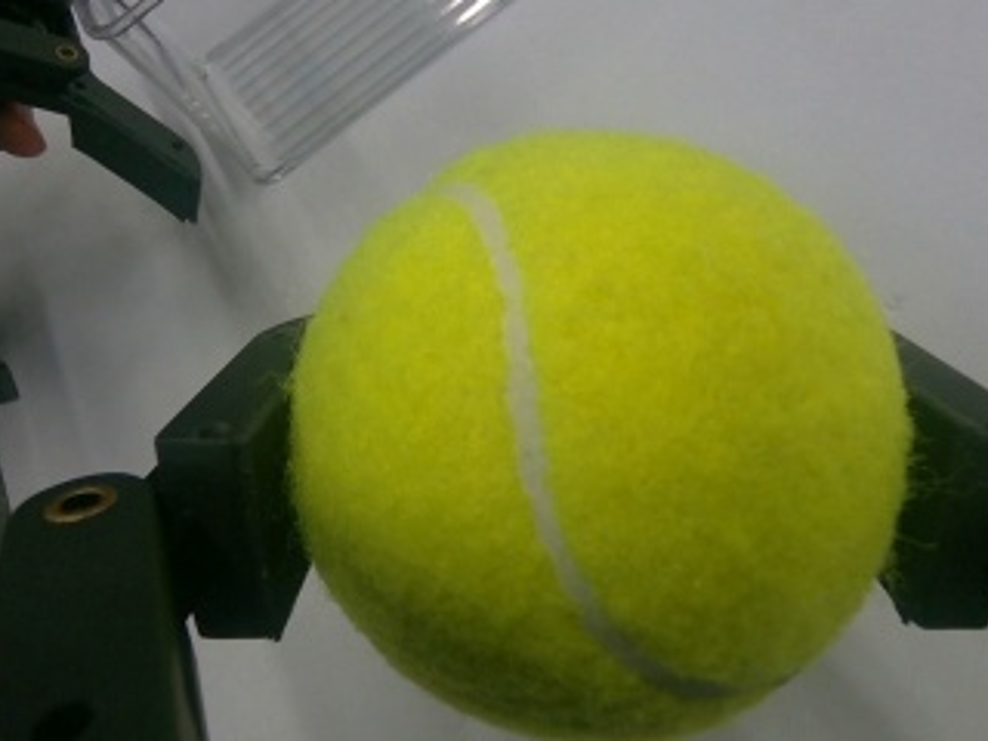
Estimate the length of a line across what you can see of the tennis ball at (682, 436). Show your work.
Actual size ≈ 6.4 cm
Edge pixels: (291, 436), (909, 436)
Size in the image = 909 - 291 = 618 px
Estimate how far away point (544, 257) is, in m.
0.060
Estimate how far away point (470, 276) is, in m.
0.061
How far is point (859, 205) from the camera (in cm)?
17.3
